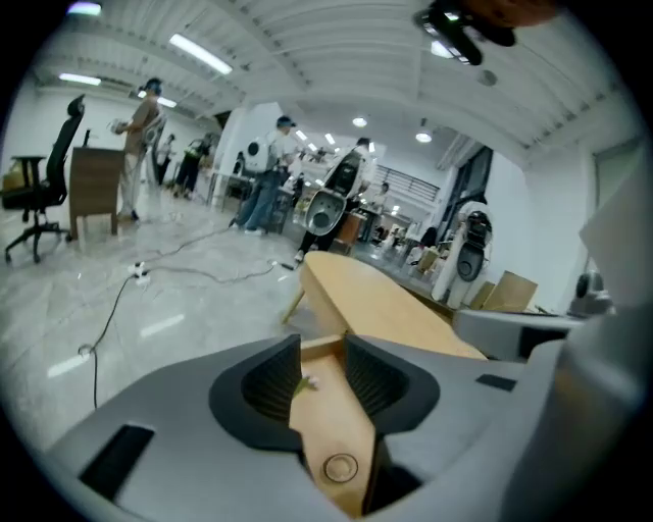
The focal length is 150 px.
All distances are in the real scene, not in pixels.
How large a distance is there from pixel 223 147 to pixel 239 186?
1347 mm

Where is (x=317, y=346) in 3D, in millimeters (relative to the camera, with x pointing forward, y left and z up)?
(324, 16, -196)

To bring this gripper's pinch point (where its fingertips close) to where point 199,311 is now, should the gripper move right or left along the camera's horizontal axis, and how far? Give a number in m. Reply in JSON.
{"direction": "left", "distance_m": 0.662}

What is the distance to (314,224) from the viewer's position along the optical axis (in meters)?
1.565

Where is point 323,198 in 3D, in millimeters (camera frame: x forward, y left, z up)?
(1490, 8, 627)

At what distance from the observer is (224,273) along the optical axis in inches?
41.24

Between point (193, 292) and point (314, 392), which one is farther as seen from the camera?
point (193, 292)

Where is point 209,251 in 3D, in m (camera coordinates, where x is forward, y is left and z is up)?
(1.232, 1.060, 0.084)

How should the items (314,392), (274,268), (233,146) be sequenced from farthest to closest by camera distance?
(233,146), (274,268), (314,392)

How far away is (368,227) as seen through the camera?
3704 mm

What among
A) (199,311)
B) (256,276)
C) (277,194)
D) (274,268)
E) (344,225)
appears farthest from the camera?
(277,194)

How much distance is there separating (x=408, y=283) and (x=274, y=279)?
1654mm

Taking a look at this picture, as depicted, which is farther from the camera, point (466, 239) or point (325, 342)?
point (466, 239)

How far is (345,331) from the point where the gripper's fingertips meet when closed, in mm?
273

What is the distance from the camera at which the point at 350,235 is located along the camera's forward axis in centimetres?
193.2

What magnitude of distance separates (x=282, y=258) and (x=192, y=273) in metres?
0.944

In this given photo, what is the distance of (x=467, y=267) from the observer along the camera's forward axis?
4.509 ft

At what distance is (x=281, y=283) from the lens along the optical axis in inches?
48.17

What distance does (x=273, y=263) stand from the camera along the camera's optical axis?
5.011 feet

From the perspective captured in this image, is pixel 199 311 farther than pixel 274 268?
No

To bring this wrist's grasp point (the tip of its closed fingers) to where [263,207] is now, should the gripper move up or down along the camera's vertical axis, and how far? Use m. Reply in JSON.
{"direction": "up", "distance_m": 0.799}

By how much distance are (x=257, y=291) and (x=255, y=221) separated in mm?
1384

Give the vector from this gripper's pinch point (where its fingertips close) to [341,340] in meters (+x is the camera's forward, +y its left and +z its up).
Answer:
(0.243, -0.033, -0.142)

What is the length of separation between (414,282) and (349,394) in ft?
6.996

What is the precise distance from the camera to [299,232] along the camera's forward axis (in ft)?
8.922

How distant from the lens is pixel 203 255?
3.716 feet

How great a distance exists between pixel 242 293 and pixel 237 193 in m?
3.093
